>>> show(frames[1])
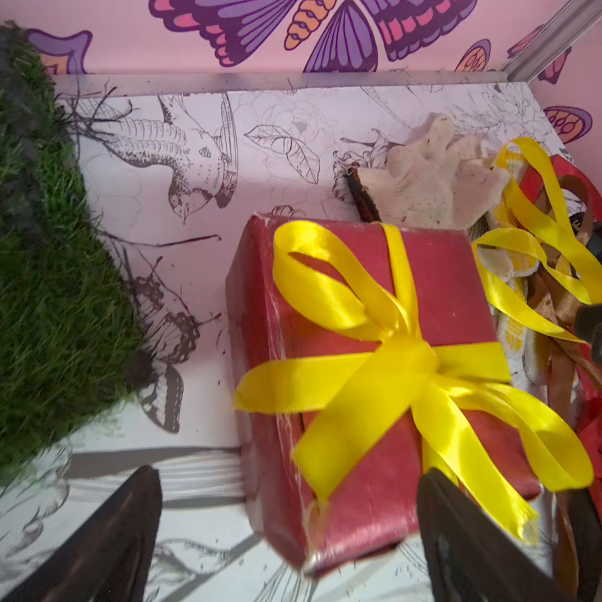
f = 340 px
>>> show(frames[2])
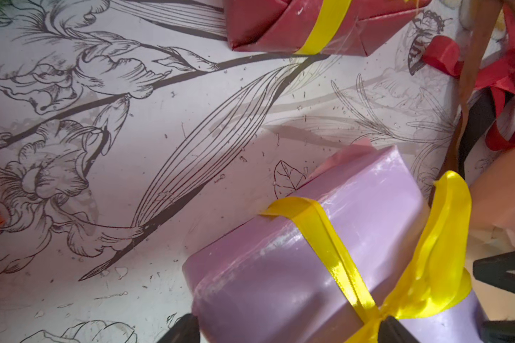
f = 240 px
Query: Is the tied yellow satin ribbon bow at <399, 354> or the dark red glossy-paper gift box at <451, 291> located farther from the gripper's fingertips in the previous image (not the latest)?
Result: the dark red glossy-paper gift box
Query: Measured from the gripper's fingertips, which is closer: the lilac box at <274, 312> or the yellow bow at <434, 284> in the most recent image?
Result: the lilac box
